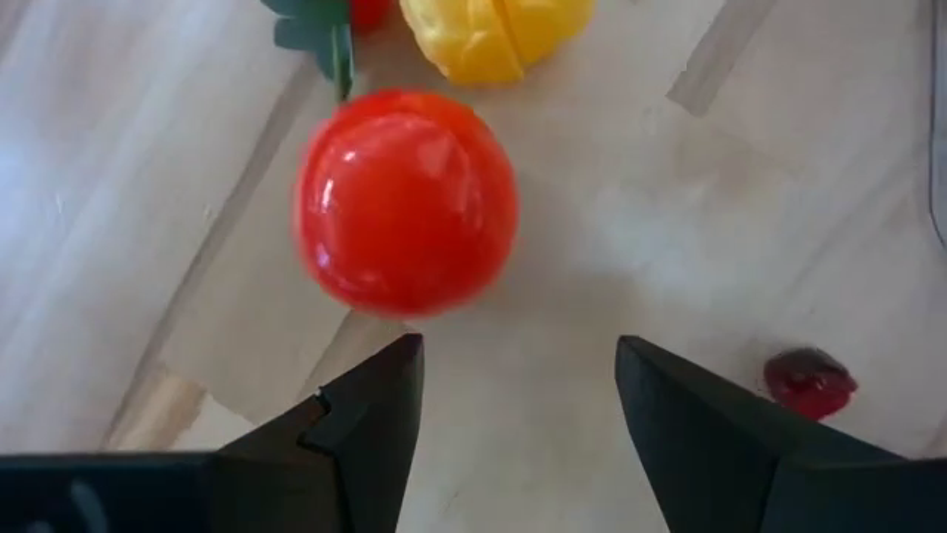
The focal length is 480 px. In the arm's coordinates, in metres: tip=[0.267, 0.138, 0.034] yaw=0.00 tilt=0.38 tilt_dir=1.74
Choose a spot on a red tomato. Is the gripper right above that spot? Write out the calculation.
Red tomato: pixel (407, 200)
Where the gripper would land: (519, 339)
Offset right in the picture ≈ -0.023 m
Offset up in the picture ≈ 0.033 m
Picture right, in the arm's axes = (cos(yaw), sin(yaw)) = (cos(0.00), sin(0.00)) = (1.000, 0.000)
Picture up, in the arm's axes = (-sin(yaw), cos(yaw)) = (0.000, 1.000)
Move = offset right × picture right + offset up × picture up = -0.023 × (1.000, 0.000) + 0.033 × (0.000, 1.000) = (-0.023, 0.033) m
Target = tip + move = (0.267, 0.138) + (-0.023, 0.033) = (0.244, 0.171) m
Distance to move = √((-0.023)² + 0.033²) = 0.040 m
Lined up (within 0.02 m)? 0.040 ≥ 0.02, so no
